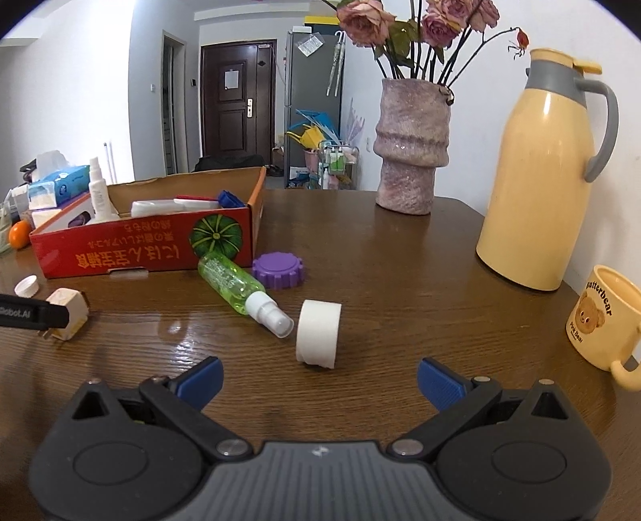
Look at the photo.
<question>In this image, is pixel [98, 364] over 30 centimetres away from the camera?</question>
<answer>No</answer>
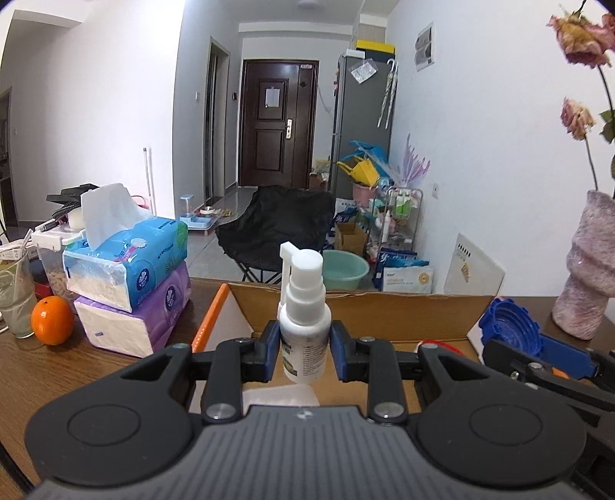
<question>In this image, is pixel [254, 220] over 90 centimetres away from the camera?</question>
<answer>Yes</answer>
